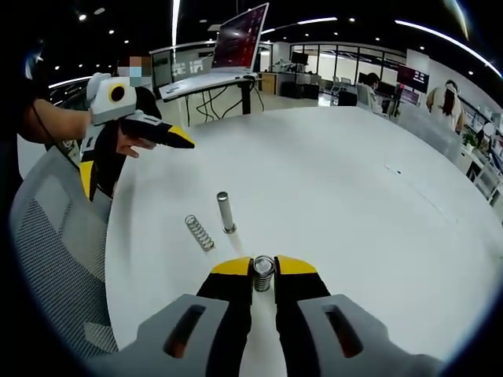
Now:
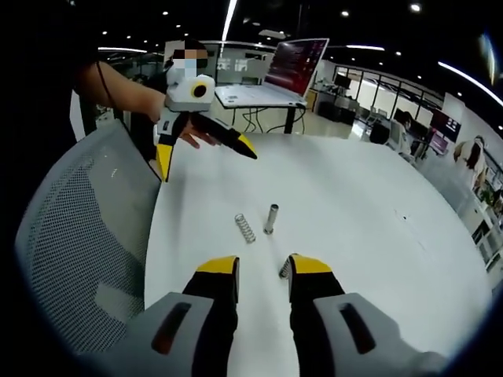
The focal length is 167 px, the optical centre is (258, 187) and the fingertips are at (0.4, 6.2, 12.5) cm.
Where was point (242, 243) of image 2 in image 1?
[201, 252]
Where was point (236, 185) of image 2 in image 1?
[186, 182]
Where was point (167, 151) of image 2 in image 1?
[89, 167]
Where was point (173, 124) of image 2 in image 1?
[97, 138]
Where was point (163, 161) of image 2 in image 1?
[85, 179]
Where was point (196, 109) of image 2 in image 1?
[121, 115]
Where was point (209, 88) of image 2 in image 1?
[127, 87]
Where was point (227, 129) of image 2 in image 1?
[156, 125]
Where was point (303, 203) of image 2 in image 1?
[271, 183]
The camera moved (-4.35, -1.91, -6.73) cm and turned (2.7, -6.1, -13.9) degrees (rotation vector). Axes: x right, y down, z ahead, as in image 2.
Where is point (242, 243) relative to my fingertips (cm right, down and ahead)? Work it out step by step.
Match in image 1: (201, 252)
Lens distortion: too large to triangulate
Estimated depth ≈ 24.5 cm
Right of the camera ≈ -2.3 cm
Down from the camera ≈ 8.7 cm
From the fingertips = (right, down, depth) − fingertips = (-2.3, 8.7, 24.5) − (0.4, 6.2, 12.5) = (-2.7, 2.5, 12.0) cm
Between the fingers? no
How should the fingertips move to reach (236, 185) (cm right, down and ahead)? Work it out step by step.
Match in image 1: (186, 182)
Lens distortion: too large to triangulate
Estimated depth ≈ 35.3 cm
Right of the camera = (x − centre x) × depth ÷ focal length = (236 − 258) × 35.3 ÷ 167 = -4.7 cm
Down from the camera = (y − centre y) × depth ÷ focal length = (185 − 187) × 35.3 ÷ 167 = -0.4 cm
From the fingertips = (right, down, depth) − fingertips = (-4.7, -0.4, 35.3) − (0.4, 6.2, 12.5) = (-5.1, -6.6, 22.8) cm
Between the fingers? no
